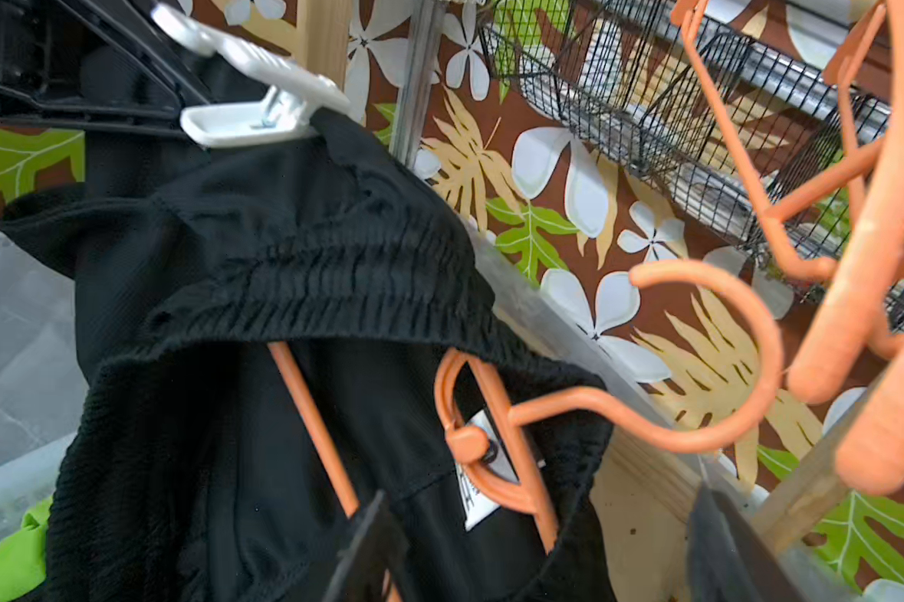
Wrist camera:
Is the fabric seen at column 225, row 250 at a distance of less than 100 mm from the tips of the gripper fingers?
Nope
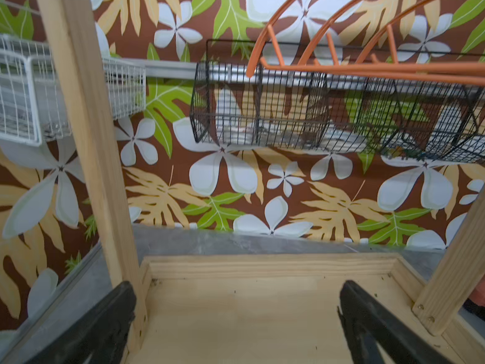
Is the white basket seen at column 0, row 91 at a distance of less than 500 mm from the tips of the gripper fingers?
Yep
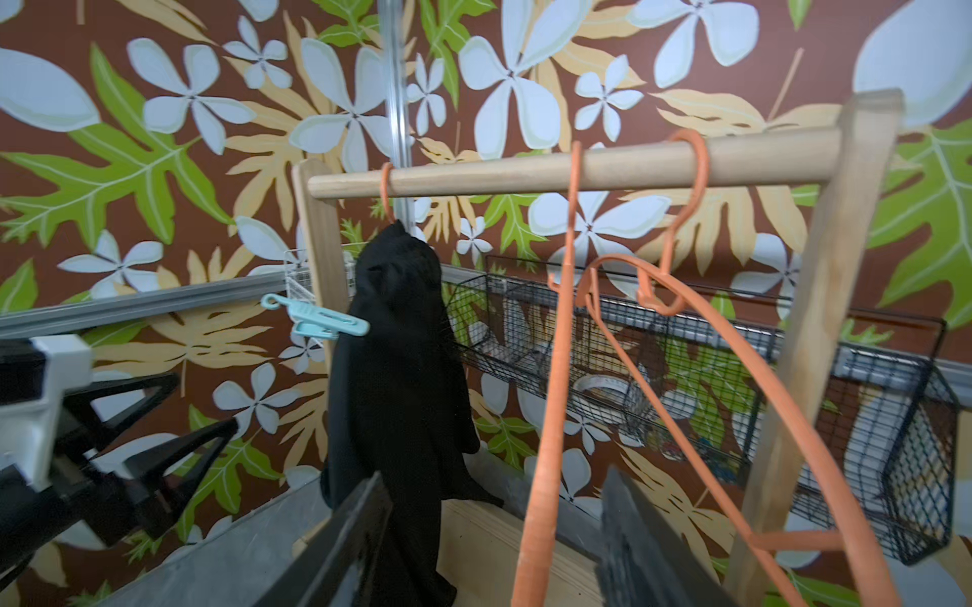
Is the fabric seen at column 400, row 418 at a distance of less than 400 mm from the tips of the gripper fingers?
Yep
